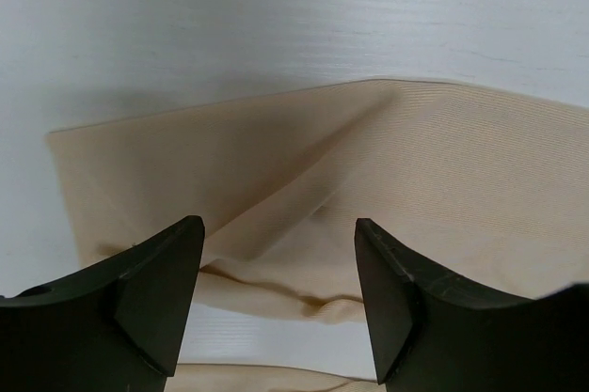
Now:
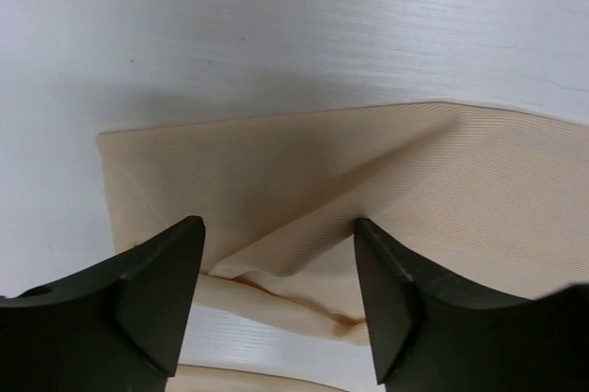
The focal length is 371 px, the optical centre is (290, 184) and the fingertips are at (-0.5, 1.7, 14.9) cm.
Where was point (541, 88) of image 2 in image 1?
[469, 60]
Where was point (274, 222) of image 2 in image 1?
[236, 207]
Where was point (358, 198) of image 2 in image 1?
[316, 176]
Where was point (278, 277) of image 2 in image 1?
[245, 263]
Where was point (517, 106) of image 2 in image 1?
[451, 78]
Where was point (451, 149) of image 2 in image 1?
[393, 123]
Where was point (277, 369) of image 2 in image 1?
[254, 358]
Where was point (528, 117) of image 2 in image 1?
[460, 87]
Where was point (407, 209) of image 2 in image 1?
[361, 183]
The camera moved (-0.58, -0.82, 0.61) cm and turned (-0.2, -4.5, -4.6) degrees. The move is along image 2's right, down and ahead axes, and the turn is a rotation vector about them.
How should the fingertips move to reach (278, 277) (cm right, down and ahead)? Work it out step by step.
Same point in image 1: (245, 263)
Lens distortion: small
Corrected for the turn = (245, 263) rotated by (0.2, 4.5, 4.6) degrees = (268, 258)
Parallax in y = 258 - 277 = -19 px
Pixels from centre = 258 - 184 = 74 px
Depth = (focal length * move down - pixels from centre * move ahead) / parallax = (371 * (-0.82) - 74 * 0.61) / (-19) = (-304.22 - 45.14) / (-19) = -349.36 / (-19) = 18.4 cm
Right of the camera = (x - centre x) * depth / focal length = (278 - 290) * 18.4 / 371 = -0.6 cm
Down from the camera = (y - centre y) * depth / focal length = (277 - 184) * 18.4 / 371 = 4.6 cm
Offset = (right, down, depth) - fingertips = (-0.6, 4.6, 18.4) - (-0.5, 1.7, 14.9) = (-0.1, 2.9, 3.5) cm
Between the fingers? no
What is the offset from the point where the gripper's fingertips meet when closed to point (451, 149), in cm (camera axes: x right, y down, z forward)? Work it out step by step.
Same point in image 1: (393, 123)
Lens distortion: small
Corrected for the turn = (393, 123) rotated by (0.2, 4.5, 4.6) degrees = (430, 130)
Parallax in x = 430 - 451 = -21 px
Pixels from centre = 430 - 290 = 140 px
Depth = (focal length * move right - pixels from centre * move ahead) / parallax = (371 * (-0.58) - 140 * 0.61) / (-21) = (-215.18 - 85.4) / (-21) = -300.58 / (-21) = 14.3 cm
Right of the camera = (x - centre x) * depth / focal length = (451 - 290) * 14.3 / 371 = 6.2 cm
Down from the camera = (y - centre y) * depth / focal length = (149 - 184) * 14.3 / 371 = -1.3 cm
Offset = (right, down, depth) - fingertips = (6.2, -1.3, 14.3) - (-0.5, 1.7, 14.9) = (6.7, -3.0, -0.6) cm
Between the fingers? no
